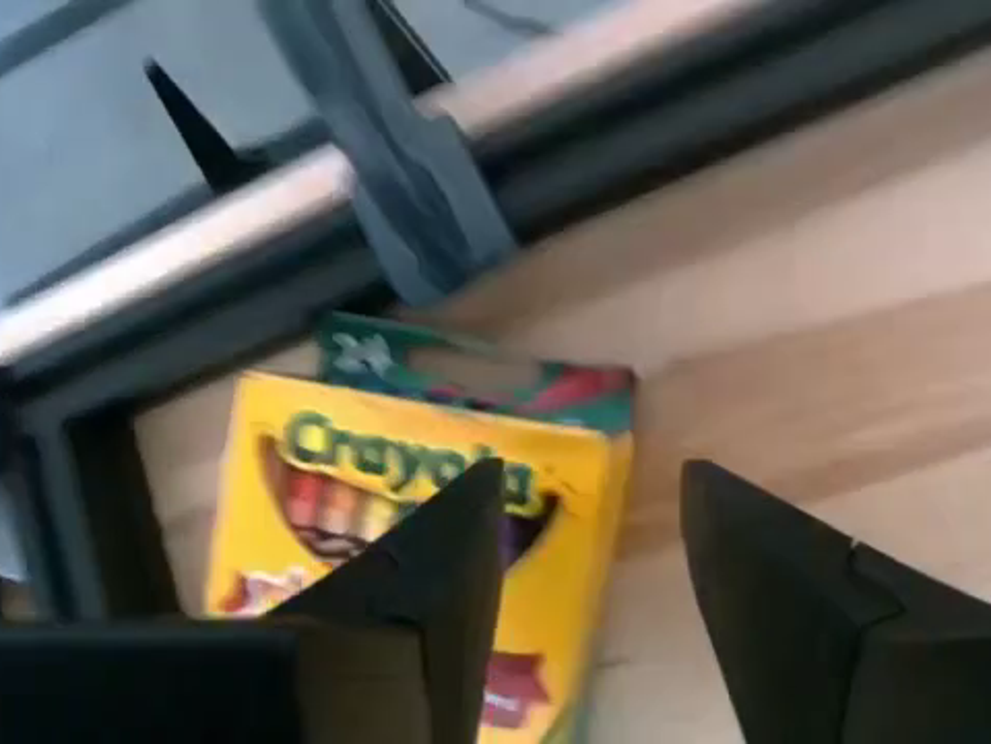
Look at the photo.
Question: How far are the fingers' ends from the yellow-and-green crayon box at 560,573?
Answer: Approx. 15 mm.

